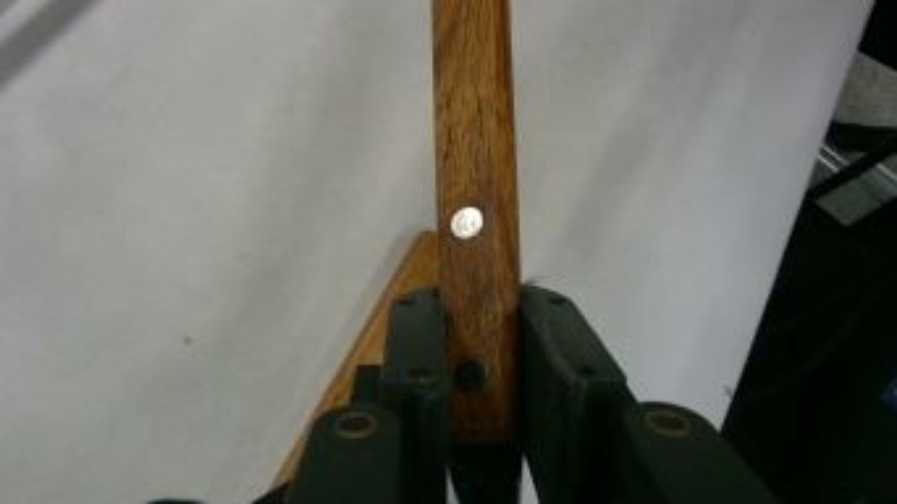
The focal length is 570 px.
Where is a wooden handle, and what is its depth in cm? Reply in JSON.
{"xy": [473, 119], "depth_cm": 9.2}
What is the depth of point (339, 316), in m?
0.146
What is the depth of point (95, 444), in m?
0.125
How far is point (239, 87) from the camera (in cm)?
15.4
